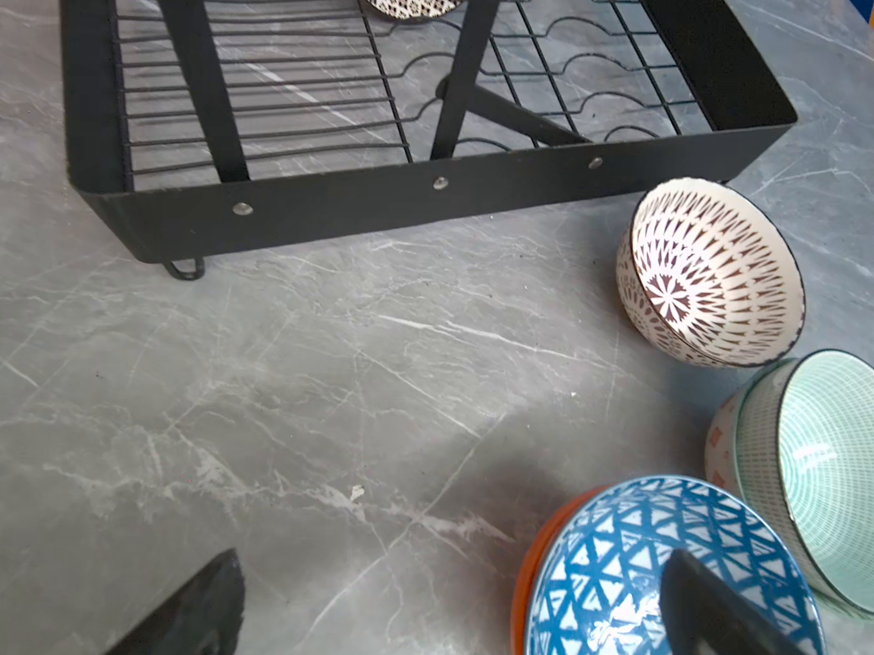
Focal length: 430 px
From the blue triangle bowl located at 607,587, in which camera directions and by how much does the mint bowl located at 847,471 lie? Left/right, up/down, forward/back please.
156 millimetres right; 37 millimetres up; 46 millimetres forward.
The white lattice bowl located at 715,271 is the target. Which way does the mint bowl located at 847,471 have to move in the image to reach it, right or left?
Left.
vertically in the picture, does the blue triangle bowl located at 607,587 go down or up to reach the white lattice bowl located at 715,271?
Up.
